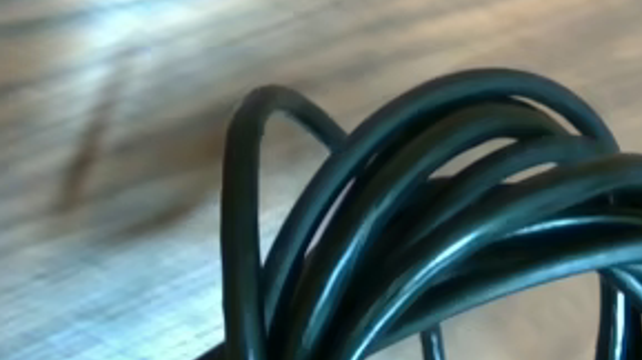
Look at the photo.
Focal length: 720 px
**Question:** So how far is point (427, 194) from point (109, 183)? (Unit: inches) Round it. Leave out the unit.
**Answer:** 4

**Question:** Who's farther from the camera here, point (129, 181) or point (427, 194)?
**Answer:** point (129, 181)

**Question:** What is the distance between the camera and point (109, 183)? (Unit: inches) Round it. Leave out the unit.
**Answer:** 7

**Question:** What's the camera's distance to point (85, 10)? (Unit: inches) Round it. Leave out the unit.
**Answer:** 6

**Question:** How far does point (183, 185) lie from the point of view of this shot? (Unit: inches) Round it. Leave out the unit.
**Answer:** 7

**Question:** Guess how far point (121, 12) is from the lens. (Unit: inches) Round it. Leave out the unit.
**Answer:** 6

